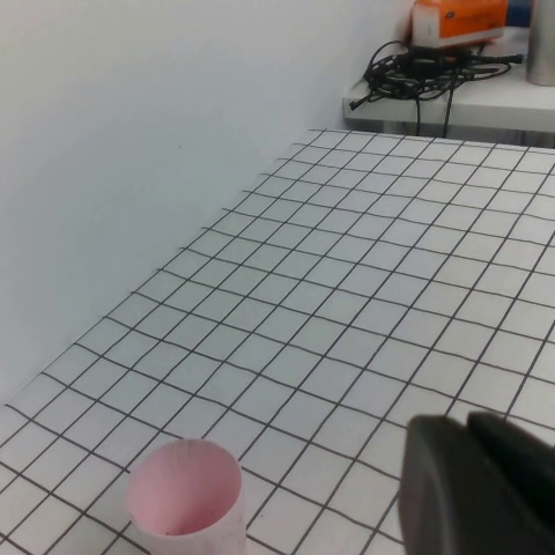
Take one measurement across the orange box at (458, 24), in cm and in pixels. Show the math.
Physical size ≈ 13.8 cm
Edge pixels: (412, 24), (504, 24)
Size in the image = 504 - 412 = 92 px
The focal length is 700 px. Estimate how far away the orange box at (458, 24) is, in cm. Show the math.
Depth = focal length · physical size / size in the image = 700 · 13.8 / 92 = 105.0 cm
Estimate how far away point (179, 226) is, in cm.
82.3
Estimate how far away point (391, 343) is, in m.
0.636
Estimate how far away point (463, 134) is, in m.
1.014
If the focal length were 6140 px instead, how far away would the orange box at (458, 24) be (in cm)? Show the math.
Depth = focal length · physical size / size in the image = 6140 · 13.8 / 92 = 921.0 cm
